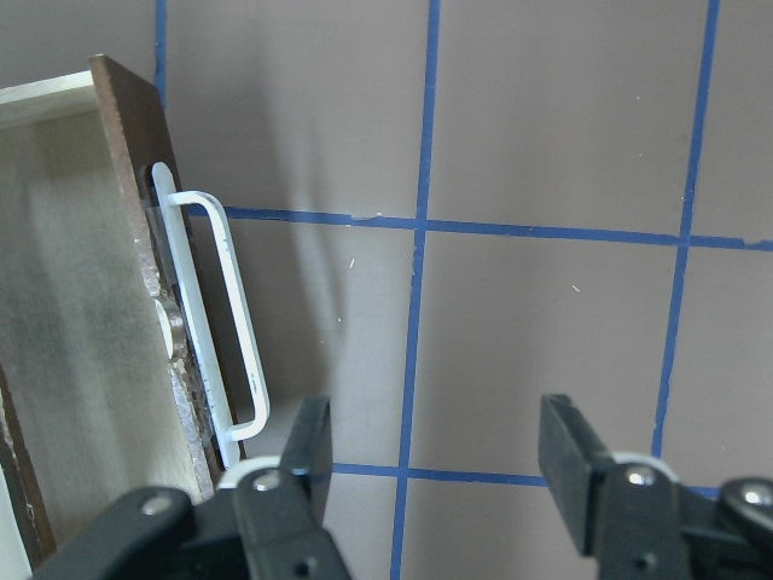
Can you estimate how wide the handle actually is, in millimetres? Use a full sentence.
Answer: In reality, the handle is 37 millimeters wide.
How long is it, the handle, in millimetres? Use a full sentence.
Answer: In the real world, the longest dimension of the handle is about 160 millimeters.
